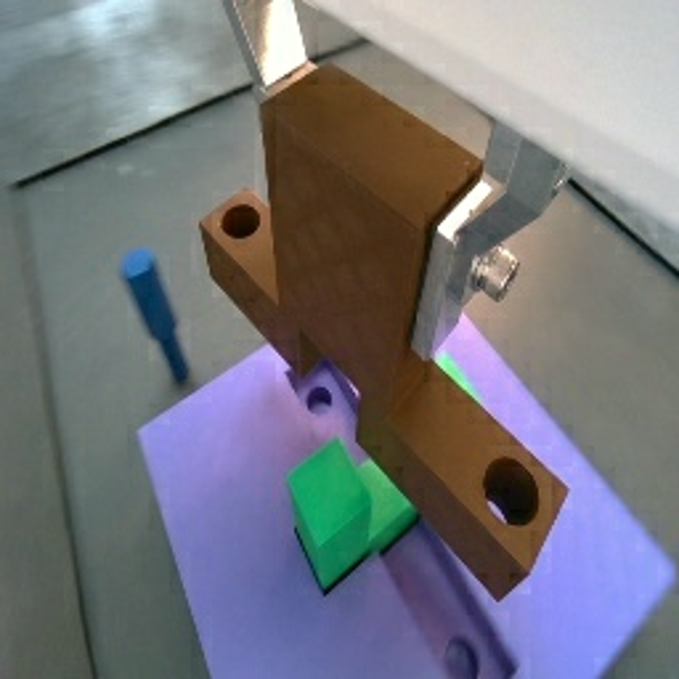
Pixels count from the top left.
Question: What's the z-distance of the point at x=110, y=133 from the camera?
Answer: approximately 0.508 m

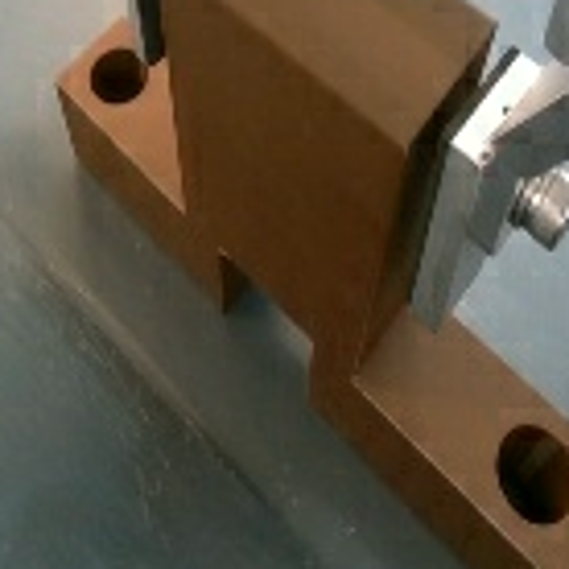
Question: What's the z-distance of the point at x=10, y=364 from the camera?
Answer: approximately 0.165 m

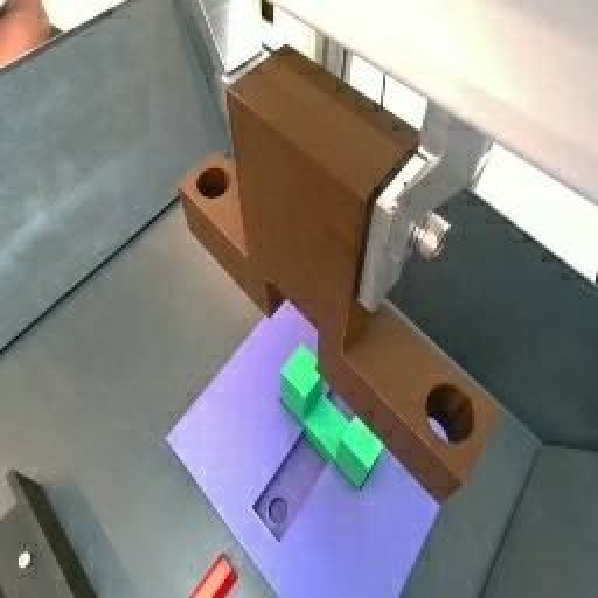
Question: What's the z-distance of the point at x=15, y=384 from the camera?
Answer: approximately 0.433 m

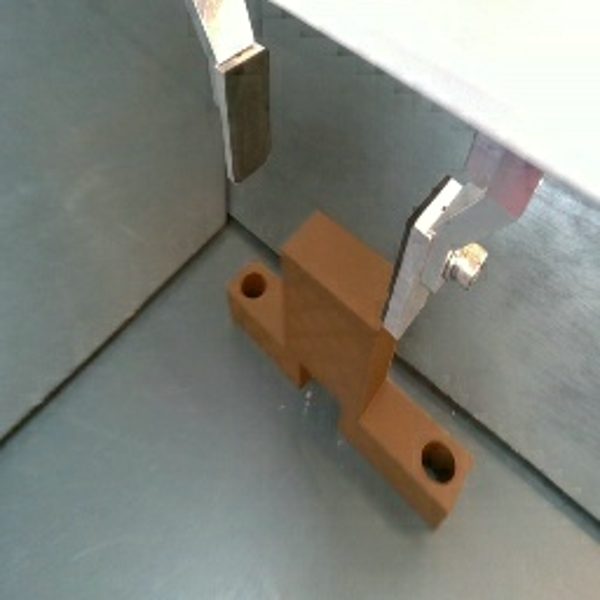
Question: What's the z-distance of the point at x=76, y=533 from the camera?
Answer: approximately 0.219 m

